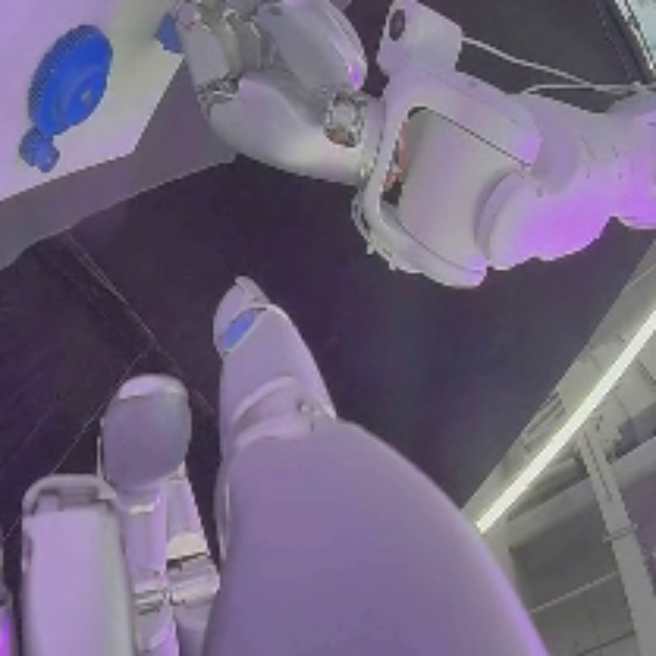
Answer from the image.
Question: Who's farther from the camera here, the surface at (638, 572) or the surface at (117, 315)?
A: the surface at (117, 315)
B: the surface at (638, 572)
Answer: B

Question: Distance between the surface at (626, 271) and the surface at (92, 309) please
A: 278.9 centimeters
B: 158.0 centimeters
Answer: B

Question: Which one's further back, the surface at (42, 422) or the surface at (500, 368)?
A: the surface at (500, 368)
B: the surface at (42, 422)
Answer: A

Question: Which of the two, the surface at (626, 271) or the surface at (92, 309), is further from the camera?
A: the surface at (626, 271)
B: the surface at (92, 309)
Answer: A

Question: What distance is the surface at (7, 287) from the camera at?
A: 62.2 centimeters
B: 28.5 centimeters
C: 135.8 centimeters
Answer: A

Question: How far is the surface at (7, 287) away from the surface at (42, 422)?
A: 71.9 centimeters
B: 133.6 centimeters
C: 38.7 centimeters
D: 20.9 centimeters
Answer: D

Question: Please give distance of the surface at (500, 368) from the surface at (638, 572).
A: 637.3 centimeters
B: 1245.2 centimeters
C: 166.9 centimeters
D: 326.1 centimeters
Answer: C

